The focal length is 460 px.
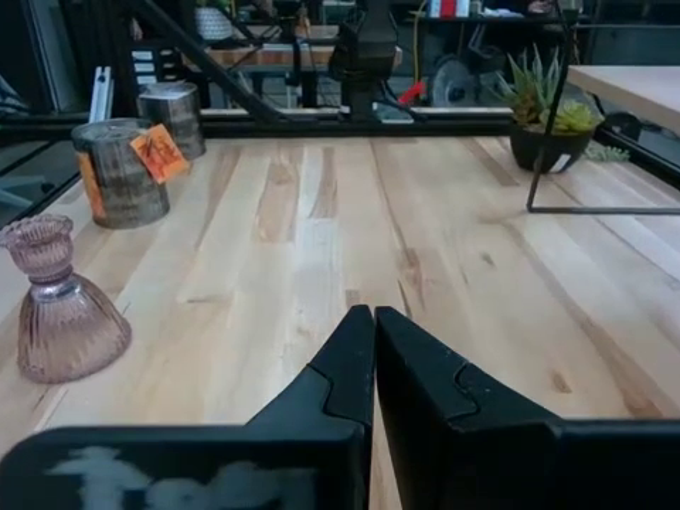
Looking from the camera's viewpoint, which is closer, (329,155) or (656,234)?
(656,234)

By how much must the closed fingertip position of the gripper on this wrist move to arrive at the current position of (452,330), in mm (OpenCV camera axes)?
(69, 35, 214)

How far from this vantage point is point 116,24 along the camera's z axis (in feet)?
2.09

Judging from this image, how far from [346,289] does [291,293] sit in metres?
0.04

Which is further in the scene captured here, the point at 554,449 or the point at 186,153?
the point at 186,153

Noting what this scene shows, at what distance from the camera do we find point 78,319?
284 millimetres

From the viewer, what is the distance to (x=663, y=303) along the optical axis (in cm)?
35.0

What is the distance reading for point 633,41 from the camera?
4470 mm

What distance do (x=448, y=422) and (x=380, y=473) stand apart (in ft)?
0.57

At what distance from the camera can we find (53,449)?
0.111 feet

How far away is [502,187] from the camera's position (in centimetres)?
54.7

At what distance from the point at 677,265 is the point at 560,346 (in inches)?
6.93

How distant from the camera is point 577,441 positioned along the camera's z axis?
0.04m

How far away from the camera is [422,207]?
49.6 centimetres

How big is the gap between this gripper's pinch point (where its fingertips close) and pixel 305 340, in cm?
21.2

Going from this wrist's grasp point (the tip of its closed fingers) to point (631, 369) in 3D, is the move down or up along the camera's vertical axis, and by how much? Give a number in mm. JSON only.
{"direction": "down", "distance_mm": 54}

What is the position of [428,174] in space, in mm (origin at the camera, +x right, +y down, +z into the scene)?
(111, -101, 580)

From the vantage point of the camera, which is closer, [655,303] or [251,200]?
[655,303]

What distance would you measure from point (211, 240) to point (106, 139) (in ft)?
0.43

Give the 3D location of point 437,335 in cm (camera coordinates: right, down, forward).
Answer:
(6.7, 5.5, 31.9)

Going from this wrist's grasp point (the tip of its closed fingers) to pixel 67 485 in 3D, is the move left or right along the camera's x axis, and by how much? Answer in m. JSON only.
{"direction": "left", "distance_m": 0.030}

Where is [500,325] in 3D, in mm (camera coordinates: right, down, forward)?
(114, 50, 328)

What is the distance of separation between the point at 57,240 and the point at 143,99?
366mm

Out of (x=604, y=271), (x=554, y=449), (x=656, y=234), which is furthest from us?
(x=656, y=234)

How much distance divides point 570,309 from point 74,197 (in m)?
0.52

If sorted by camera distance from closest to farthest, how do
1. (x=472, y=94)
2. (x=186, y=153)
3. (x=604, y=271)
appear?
1. (x=604, y=271)
2. (x=186, y=153)
3. (x=472, y=94)

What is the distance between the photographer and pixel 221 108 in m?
0.82
